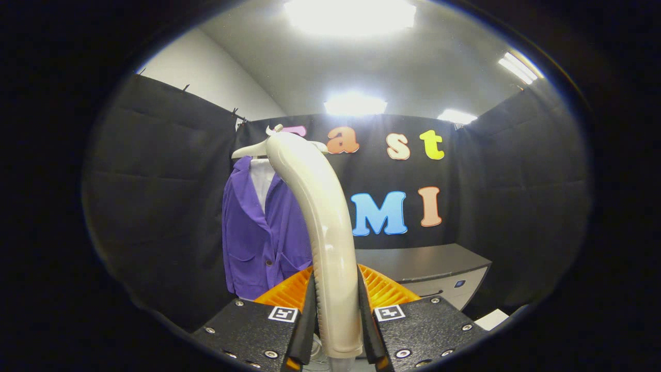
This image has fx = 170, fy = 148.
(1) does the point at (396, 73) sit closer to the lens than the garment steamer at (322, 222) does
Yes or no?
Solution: no
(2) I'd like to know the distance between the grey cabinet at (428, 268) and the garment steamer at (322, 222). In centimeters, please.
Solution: 54.8 cm
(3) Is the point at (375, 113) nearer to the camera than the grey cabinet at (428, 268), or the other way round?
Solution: the grey cabinet at (428, 268)
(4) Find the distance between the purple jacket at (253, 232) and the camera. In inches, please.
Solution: 18.7 in
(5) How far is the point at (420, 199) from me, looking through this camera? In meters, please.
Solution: 1.037 m
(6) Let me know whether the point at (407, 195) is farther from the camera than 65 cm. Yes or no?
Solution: yes
